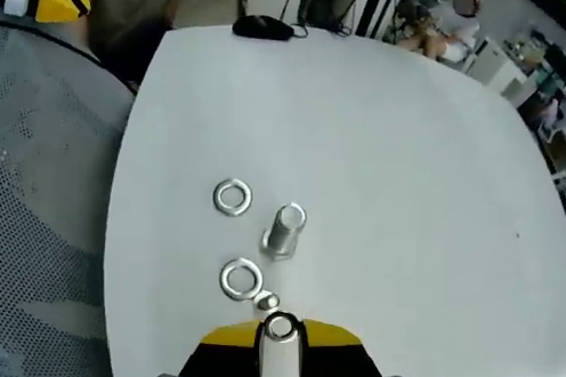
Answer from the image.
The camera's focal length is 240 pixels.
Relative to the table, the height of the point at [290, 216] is 68 millimeters.
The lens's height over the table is 204 millimeters.
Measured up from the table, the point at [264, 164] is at 0 millimeters.
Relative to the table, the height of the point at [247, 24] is 24 millimeters.
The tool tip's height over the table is 67 millimeters.
